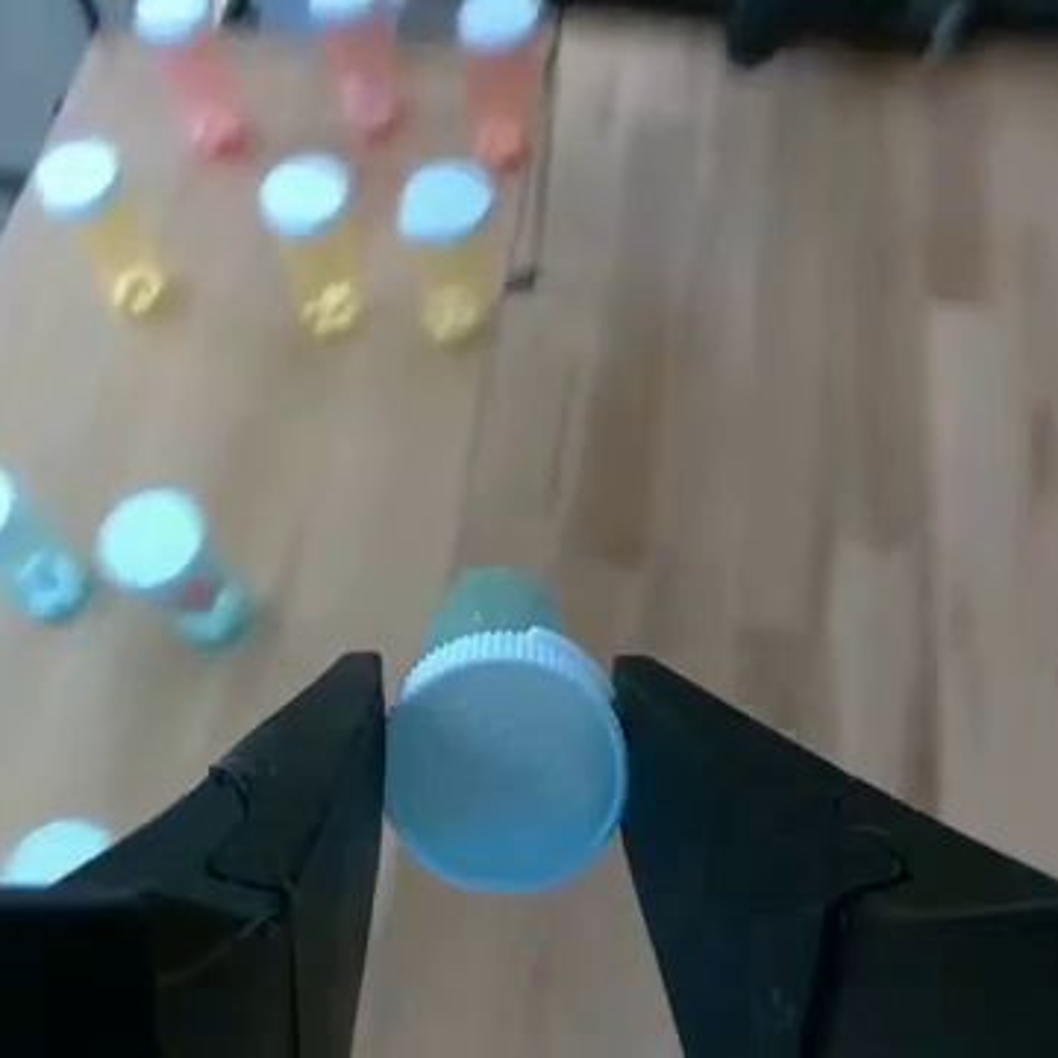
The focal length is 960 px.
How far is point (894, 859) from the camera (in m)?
0.063
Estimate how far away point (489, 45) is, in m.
0.315
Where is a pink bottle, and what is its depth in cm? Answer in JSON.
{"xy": [221, 119], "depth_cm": 36.4}
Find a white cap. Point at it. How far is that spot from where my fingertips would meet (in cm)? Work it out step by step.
Where the fingertips would meet: at (515, 703), depth ≈ 11.0 cm
White cap: at (509, 753), depth ≈ 9.6 cm
Ahead = object depth - fingertip depth = 9.6 - 11.0 = -1.4 cm
Right of the fingertips ≈ -0.2 cm
Down from the fingertips ≈ 0.3 cm
Distance = √(ahead² + right² + down²) = √((-1.4)² + (-0.2)² + 0.3²) = 1.4 cm
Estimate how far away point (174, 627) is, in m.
0.292
